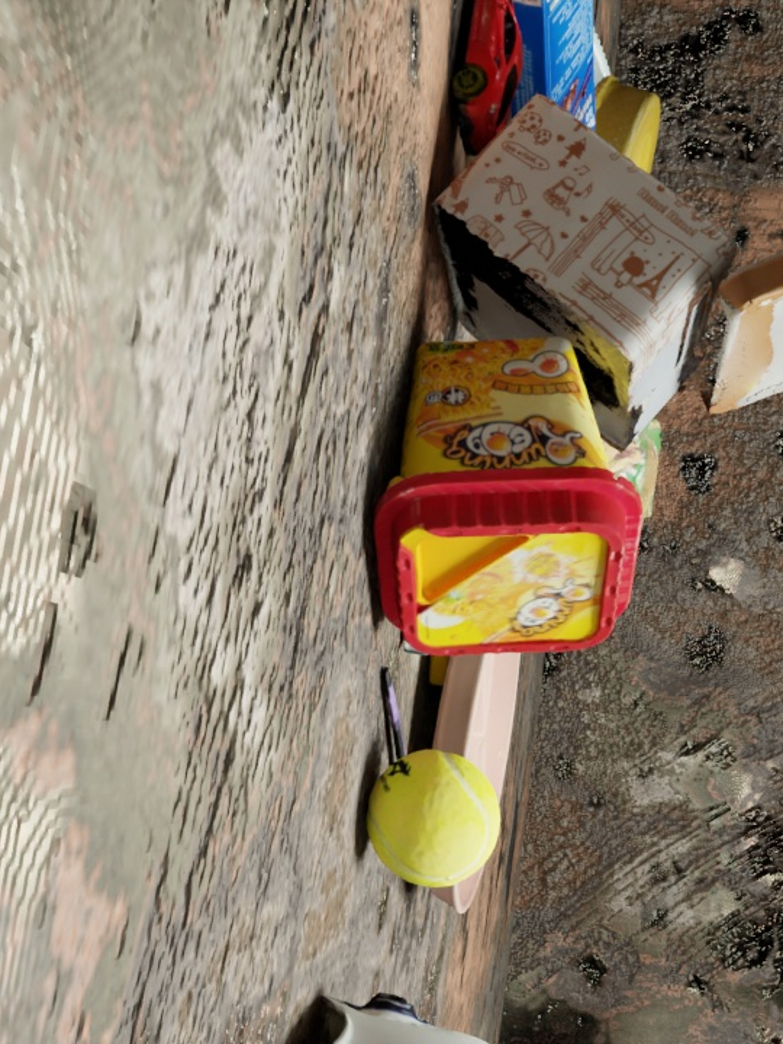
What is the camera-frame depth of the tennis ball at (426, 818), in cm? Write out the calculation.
Opposite edges: (433, 749), (433, 888)
Real size across the view ≈ 6.7 cm
Size in the image = 888 − 749 = 139 px
Focal length ≈ 1330 px
Distance = focal length × real size ÷ size in the image = 1330 × 6.7 ÷ 139 = 64.1 cm
